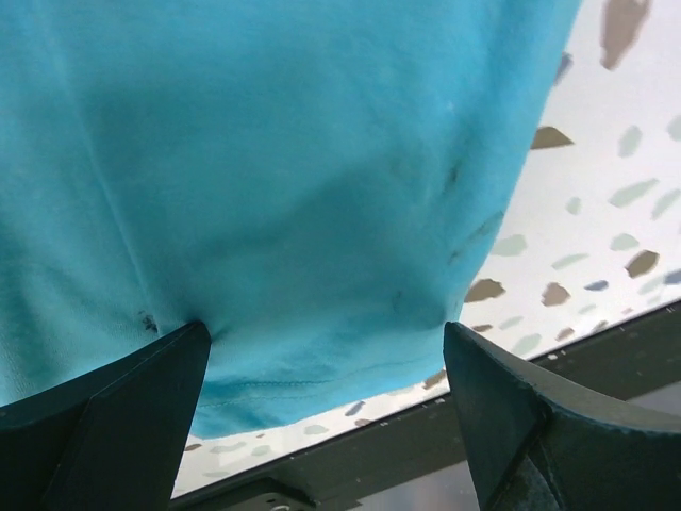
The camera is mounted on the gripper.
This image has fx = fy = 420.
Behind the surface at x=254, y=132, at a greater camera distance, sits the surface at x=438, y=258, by 3.9 cm.
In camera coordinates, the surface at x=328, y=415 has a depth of 22.4 cm.
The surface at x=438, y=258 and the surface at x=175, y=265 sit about 8.6 cm from each other.
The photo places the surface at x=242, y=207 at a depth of 11.7 cm.
